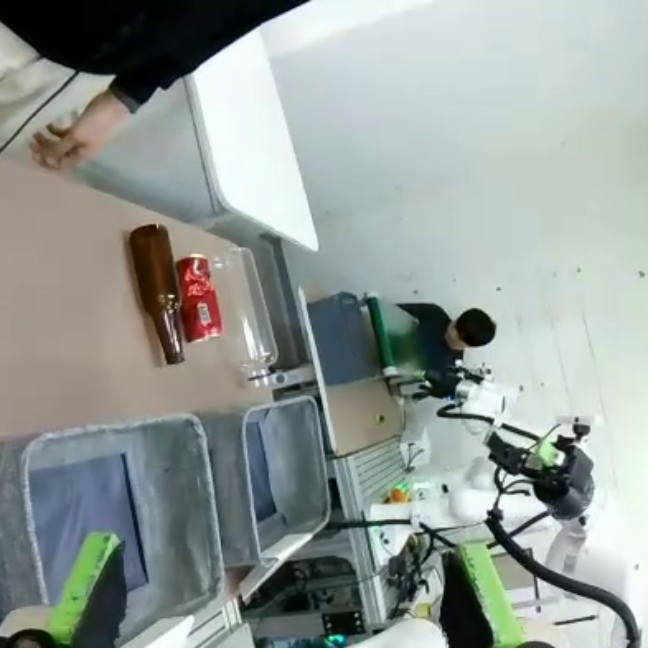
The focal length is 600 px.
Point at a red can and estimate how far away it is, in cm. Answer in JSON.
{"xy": [195, 297], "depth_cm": 87.6}
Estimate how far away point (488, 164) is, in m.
3.222
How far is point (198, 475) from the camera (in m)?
0.685
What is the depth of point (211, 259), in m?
1.040
